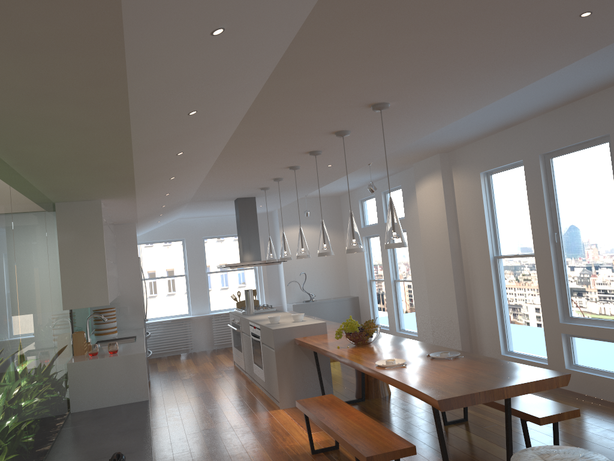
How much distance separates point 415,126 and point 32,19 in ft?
11.0

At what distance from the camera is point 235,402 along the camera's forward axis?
601 centimetres

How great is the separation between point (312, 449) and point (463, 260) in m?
3.47

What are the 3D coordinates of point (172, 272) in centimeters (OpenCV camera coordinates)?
(-258, 80, 1017)

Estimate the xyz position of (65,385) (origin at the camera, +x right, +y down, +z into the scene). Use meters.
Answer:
(-2.12, 1.35, 4.66)

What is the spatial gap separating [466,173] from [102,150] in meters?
4.64

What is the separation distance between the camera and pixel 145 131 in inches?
113

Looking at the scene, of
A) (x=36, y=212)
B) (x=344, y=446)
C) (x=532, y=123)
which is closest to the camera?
(x=344, y=446)

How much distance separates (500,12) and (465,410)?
340cm

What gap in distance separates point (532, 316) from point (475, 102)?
290cm

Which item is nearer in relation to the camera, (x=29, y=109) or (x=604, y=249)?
(x=29, y=109)

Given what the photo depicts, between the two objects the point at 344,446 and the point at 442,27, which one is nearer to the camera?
the point at 442,27

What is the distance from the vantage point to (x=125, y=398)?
489cm

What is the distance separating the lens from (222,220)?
10.4 m

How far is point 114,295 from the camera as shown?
5949 millimetres

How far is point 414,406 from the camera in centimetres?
518

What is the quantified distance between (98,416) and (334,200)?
6806 millimetres

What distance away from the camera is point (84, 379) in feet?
15.8

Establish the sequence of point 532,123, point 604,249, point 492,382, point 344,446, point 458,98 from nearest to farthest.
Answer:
point 492,382 → point 344,446 → point 458,98 → point 604,249 → point 532,123

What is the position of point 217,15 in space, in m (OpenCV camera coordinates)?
(-0.31, -0.73, 1.82)

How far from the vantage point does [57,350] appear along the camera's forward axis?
14.4 ft

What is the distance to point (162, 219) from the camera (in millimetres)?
8722

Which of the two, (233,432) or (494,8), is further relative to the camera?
(233,432)
